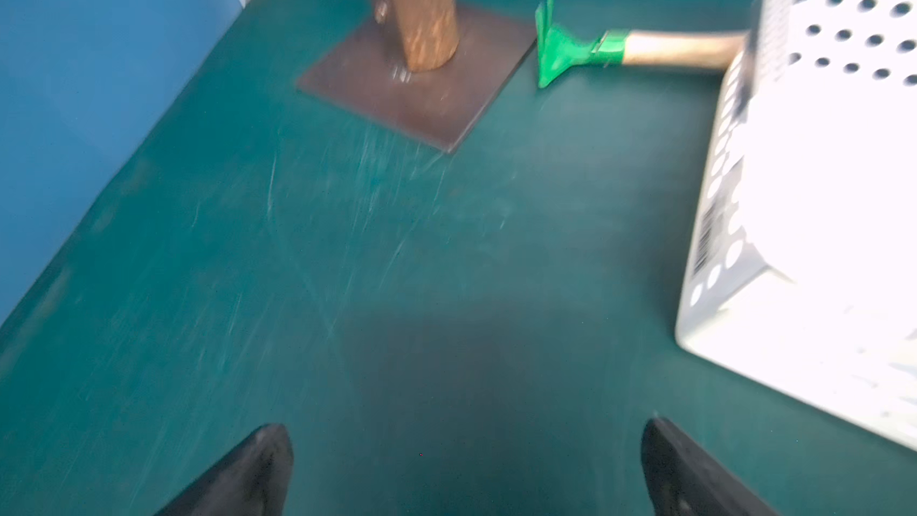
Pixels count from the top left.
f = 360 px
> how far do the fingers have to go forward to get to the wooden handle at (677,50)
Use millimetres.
190 millimetres
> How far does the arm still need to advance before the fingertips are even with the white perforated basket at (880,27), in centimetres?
15.1 centimetres
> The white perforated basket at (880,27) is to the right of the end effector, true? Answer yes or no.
Yes
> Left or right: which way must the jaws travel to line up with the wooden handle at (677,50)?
Right
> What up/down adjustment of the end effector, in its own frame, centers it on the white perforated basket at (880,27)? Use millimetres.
Up 85 millimetres
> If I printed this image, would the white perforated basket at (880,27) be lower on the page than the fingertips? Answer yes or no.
No
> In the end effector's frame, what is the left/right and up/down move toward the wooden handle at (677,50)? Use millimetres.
Right 134 millimetres, up 71 millimetres
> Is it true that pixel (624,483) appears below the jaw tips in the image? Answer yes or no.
Yes
